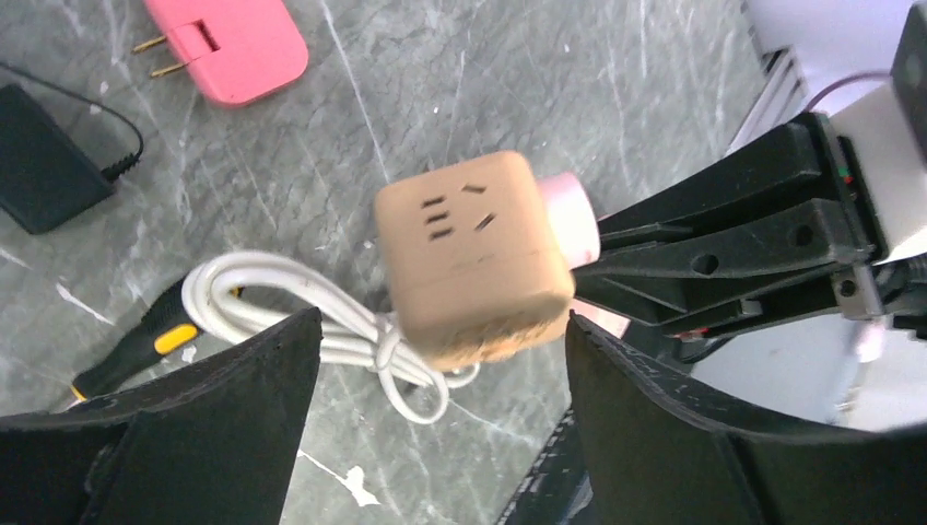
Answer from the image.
Sharing only one half of the picture, left or right, which half would mostly show the black adapter?
left

Sweeping left in the camera image, does the gripper travel away from or toward the black adapter?
toward

